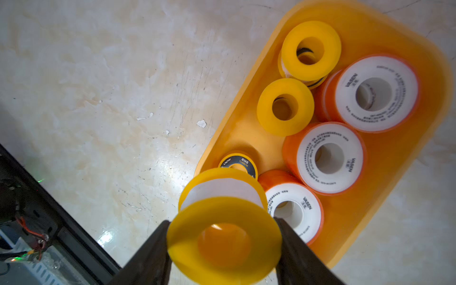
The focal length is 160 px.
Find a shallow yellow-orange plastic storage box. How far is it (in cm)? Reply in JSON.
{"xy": [371, 34], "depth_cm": 15.4}
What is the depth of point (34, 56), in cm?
26.9
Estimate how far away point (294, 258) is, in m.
0.07
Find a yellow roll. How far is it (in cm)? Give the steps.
Pixel: (312, 35)
Edge pixels: (284, 40), (337, 61)
Size in the image = √((337 - 284)² + (61 - 40)²) = 57 px
Real size ≈ 6.0 cm
Distance = focal length × real size / size in the image = 160 × 6.0 / 57 = 16.8 cm
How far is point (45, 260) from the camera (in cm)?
27.9
